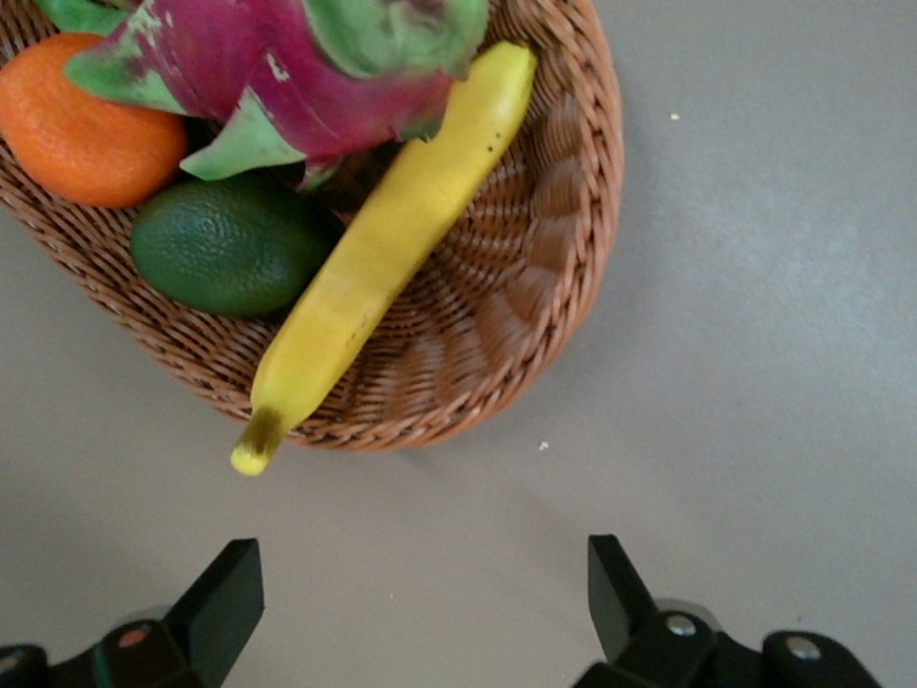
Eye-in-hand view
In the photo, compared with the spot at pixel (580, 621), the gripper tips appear higher.
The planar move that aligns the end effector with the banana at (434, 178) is 0.1cm right and 11.9cm up.
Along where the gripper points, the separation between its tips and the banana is 7.1cm.
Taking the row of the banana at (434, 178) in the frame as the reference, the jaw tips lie below it.
